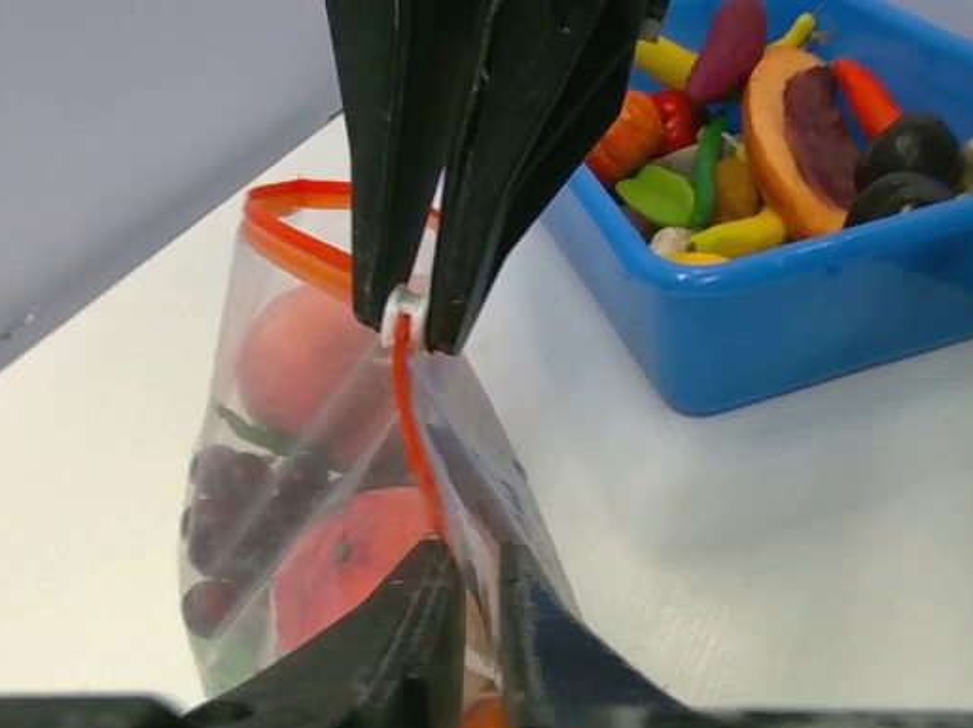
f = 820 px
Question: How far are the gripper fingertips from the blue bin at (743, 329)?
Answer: 13.2 in

